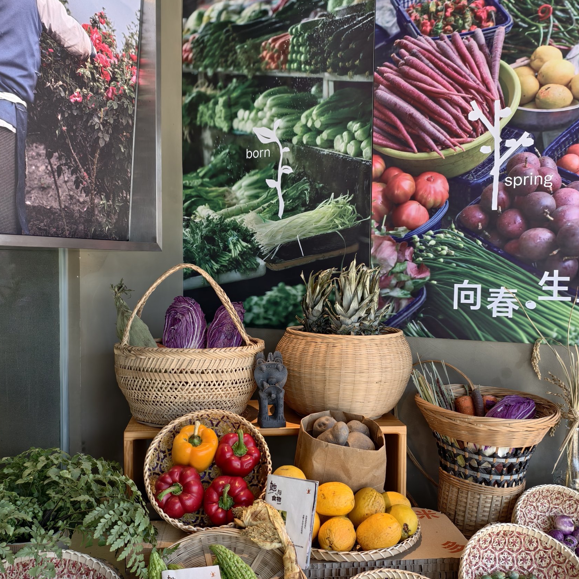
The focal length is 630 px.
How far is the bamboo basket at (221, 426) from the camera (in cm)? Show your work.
Edge pixels: (143, 470), (271, 470)
Real size ≈ 26.0 cm
Size in the image = 271 - 143 = 128 px
Depth = focal length × real size / size in the image = 630 × 26.0 / 128 = 128.0 cm
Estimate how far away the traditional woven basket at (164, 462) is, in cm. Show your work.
Edge pixels: (143, 470), (271, 470)
Real size ≈ 26.0 cm
Size in the image = 271 - 143 = 128 px
Depth = focal length × real size / size in the image = 630 × 26.0 / 128 = 128.0 cm
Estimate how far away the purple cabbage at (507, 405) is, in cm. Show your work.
Edge pixels: (486, 413), (534, 414)
Real size ≈ 10.9 cm
Size in the image = √((534 - 486)² + (414 - 413)²) = 48 px
Depth = focal length × real size / size in the image = 630 × 10.9 / 48 = 143.1 cm
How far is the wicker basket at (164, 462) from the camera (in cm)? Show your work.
Edge pixels: (143, 470), (271, 470)
Real size ≈ 26.0 cm
Size in the image = 271 - 143 = 128 px
Depth = focal length × real size / size in the image = 630 × 26.0 / 128 = 128.0 cm
